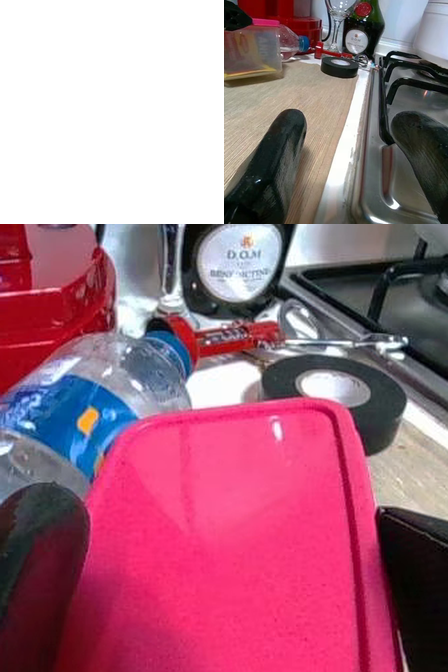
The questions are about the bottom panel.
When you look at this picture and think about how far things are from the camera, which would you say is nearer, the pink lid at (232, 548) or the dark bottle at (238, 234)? The pink lid.
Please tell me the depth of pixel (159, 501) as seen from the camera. 4.8 in.
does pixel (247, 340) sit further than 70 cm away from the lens No.
